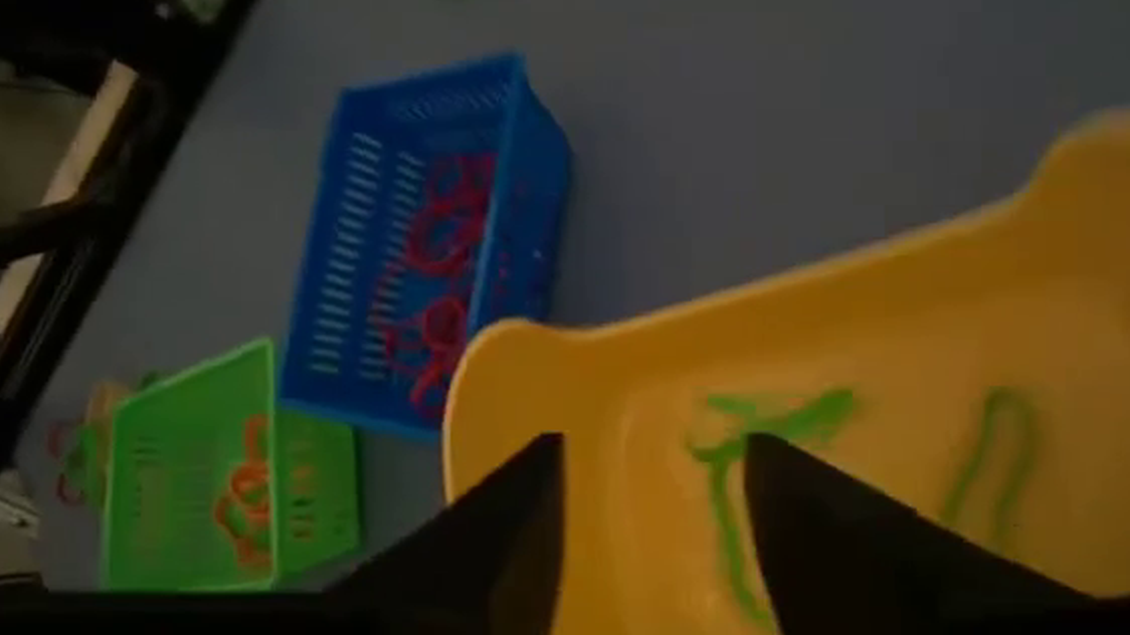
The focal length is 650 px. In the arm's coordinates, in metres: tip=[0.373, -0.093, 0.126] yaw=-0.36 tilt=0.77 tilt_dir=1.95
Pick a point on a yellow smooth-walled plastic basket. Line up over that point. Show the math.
Yellow smooth-walled plastic basket: pixel (1052, 298)
Going straight down, the gripper lands at: (848, 459)
Offset right in the image ≈ 0.062 m
Offset up in the image ≈ 0.046 m
Image right, in the arm's axes = (cos(yaw), sin(yaw)) = (cos(-0.36), sin(-0.36)) = (0.936, -0.352)
Image up, in the arm's axes = (-sin(yaw), cos(yaw)) = (0.352, 0.936)
Move = offset right × image right + offset up × image up = 0.062 × (0.936, -0.352) + 0.046 × (0.352, 0.936) = (0.074, 0.021) m
Target = tip + move = (0.373, -0.093) + (0.074, 0.021) = (0.447, -0.072) m
Length of the move = √(0.074² + 0.021²) = 0.077 m
Lined up before the move (within 0.02 m)? 0.077 ≥ 0.02, so no
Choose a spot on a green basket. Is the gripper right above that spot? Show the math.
Green basket: pixel (181, 420)
Going straight down, the gripper lands at: (848, 459)
Offset right in the image ≈ -0.362 m
Offset up in the image ≈ 0.022 m
Image right, in the arm's axes = (cos(yaw), sin(yaw)) = (cos(-0.36), sin(-0.36)) = (0.936, -0.352)
Image up, in the arm's axes = (-sin(yaw), cos(yaw)) = (0.352, 0.936)
Move = offset right × image right + offset up × image up = -0.362 × (0.936, -0.352) + 0.022 × (0.352, 0.936) = (-0.331, 0.148) m
Target = tip + move = (0.373, -0.093) + (-0.331, 0.148) = (0.042, 0.055) m
Length of the move = √((-0.331)² + 0.148²) = 0.363 m
Lined up (within 0.02 m)? 0.363 ≥ 0.02, so no
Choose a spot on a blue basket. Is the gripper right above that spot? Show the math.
Blue basket: pixel (455, 113)
Going straight down, the gripper lands at: (848, 459)
Offset right in the image ≈ -0.151 m
Offset up in the image ≈ 0.154 m
Image right, in the arm's axes = (cos(yaw), sin(yaw)) = (cos(-0.36), sin(-0.36)) = (0.936, -0.352)
Image up, in the arm's axes = (-sin(yaw), cos(yaw)) = (0.352, 0.936)
Move = offset right × image right + offset up × image up = -0.151 × (0.936, -0.352) + 0.154 × (0.352, 0.936) = (-0.087, 0.197) m
Target = tip + move = (0.373, -0.093) + (-0.087, 0.197) = (0.286, 0.104) m
Length of the move = √((-0.087)² + 0.197²) = 0.215 m
Lined up (within 0.02 m)? 0.215 ≥ 0.02, so no
